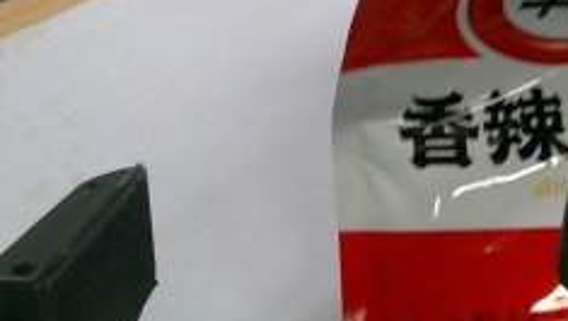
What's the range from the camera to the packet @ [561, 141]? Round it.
roughly 0.17 meters
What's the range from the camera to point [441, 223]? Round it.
roughly 0.17 meters
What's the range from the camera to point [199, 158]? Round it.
roughly 0.28 meters
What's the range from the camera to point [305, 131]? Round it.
roughly 0.28 meters
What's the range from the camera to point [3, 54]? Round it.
roughly 0.35 meters
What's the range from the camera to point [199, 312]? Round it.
roughly 0.22 meters
